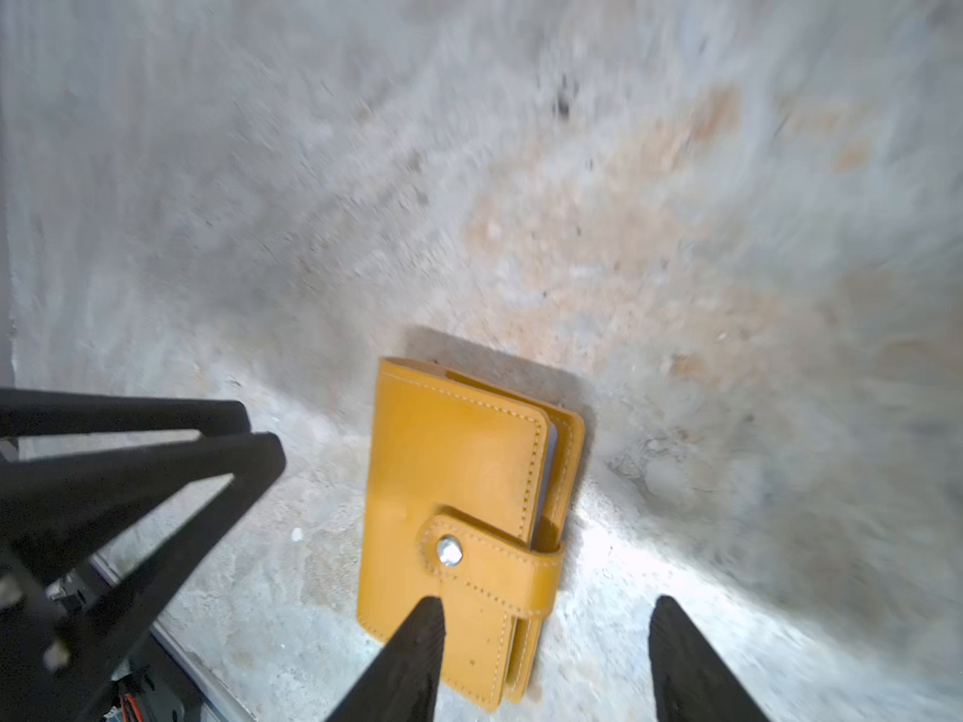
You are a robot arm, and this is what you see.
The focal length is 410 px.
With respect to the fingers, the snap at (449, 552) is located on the left.
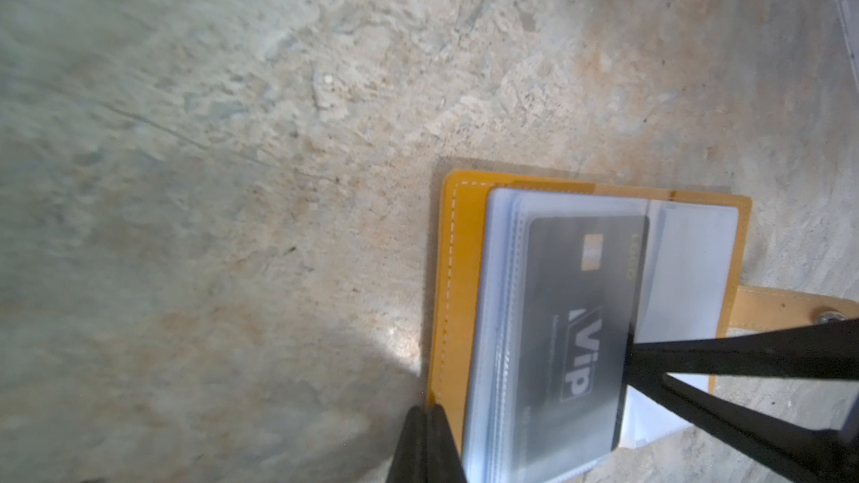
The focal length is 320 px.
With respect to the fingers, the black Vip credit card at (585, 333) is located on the right.
